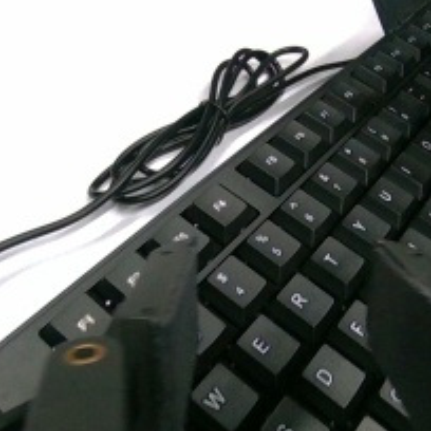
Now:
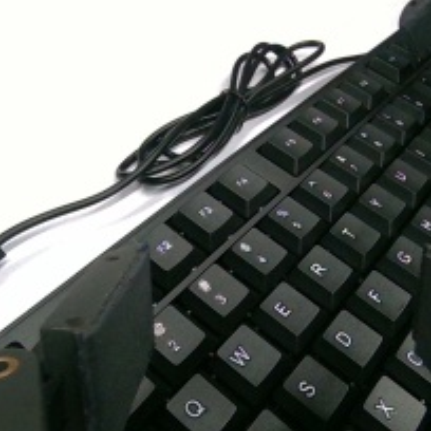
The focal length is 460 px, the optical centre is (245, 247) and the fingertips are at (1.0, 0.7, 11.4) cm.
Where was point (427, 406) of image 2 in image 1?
out of view
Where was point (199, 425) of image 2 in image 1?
out of view
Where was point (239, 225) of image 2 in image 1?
[216, 252]
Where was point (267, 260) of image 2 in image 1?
[245, 292]
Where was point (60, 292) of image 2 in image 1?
[35, 321]
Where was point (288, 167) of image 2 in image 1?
[268, 187]
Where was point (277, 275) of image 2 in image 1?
[256, 308]
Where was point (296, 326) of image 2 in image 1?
[274, 363]
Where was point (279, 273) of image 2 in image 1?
[258, 306]
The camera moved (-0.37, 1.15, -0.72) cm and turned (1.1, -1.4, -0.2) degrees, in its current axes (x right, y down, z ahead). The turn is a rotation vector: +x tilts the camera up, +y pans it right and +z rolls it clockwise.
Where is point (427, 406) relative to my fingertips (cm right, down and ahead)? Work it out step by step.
Same point in image 1: out of view, so can't triangulate
Depth by eye ~ 12.5 cm
Right of the camera = (x - centre x) * depth / focal length = (427 - 245) * 12.5 / 460 = 4.9 cm
Down from the camera = (y - centre y) * depth / focal length = (406 - 247) * 12.5 / 460 = 4.3 cm
Offset = (right, down, depth) - fingertips = (4.9, 4.3, 12.5) - (1.0, 0.7, 11.4) = (3.9, 3.6, 1.1) cm
Between the fingers? no
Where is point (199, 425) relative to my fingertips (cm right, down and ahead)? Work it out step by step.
Same point in image 1: out of view, so can't triangulate
Depth by eye ~ 11.2 cm
Right of the camera = (x - centre x) * depth / focal length = (199 - 245) * 11.2 / 460 = -1.1 cm
Down from the camera = (y - centre y) * depth / focal length = (425 - 247) * 11.2 / 460 = 4.3 cm
Offset = (right, down, depth) - fingertips = (-1.1, 4.3, 11.2) - (1.0, 0.7, 11.4) = (-2.1, 3.6, -0.2) cm
Between the fingers? no
